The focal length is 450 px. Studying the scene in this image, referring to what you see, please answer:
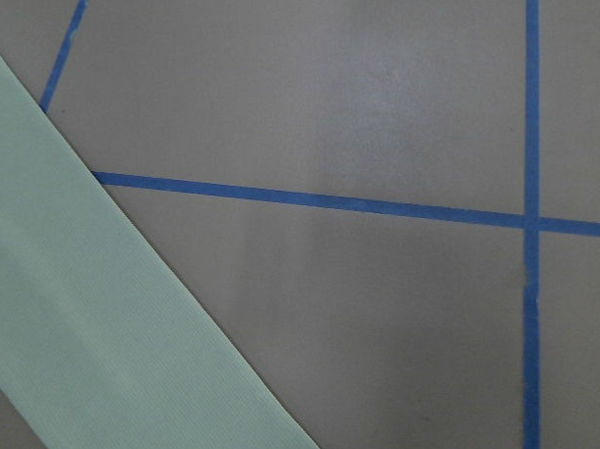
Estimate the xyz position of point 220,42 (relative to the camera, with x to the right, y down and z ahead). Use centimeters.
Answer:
(-6.8, -15.7, 39.3)

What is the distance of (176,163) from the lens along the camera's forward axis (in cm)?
36.1

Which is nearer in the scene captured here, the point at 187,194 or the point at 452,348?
the point at 452,348

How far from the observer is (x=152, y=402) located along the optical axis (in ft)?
1.007

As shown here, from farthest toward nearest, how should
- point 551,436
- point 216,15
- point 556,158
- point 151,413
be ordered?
point 216,15
point 556,158
point 151,413
point 551,436

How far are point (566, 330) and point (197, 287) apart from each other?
9.85 inches

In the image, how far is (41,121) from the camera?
38.7 centimetres

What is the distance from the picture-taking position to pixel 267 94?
1.219 ft

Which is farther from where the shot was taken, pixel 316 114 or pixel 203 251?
pixel 316 114

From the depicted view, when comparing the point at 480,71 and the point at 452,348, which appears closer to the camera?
the point at 452,348

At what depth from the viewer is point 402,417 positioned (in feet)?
0.948

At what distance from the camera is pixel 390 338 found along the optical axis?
304mm

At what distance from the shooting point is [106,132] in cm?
37.8

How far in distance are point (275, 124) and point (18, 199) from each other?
0.218 metres

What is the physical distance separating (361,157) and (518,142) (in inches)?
4.54

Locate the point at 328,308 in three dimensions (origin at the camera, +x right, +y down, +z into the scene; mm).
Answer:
(19, 59, 315)

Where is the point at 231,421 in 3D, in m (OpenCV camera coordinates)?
(-0.045, 0.130, 0.298)

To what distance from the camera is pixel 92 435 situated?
30.4cm

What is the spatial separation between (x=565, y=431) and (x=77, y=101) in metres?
0.438

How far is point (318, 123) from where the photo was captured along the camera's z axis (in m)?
0.359

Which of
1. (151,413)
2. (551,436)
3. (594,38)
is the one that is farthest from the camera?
(594,38)

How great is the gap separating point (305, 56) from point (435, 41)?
4.17 inches

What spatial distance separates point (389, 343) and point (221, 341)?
0.373ft
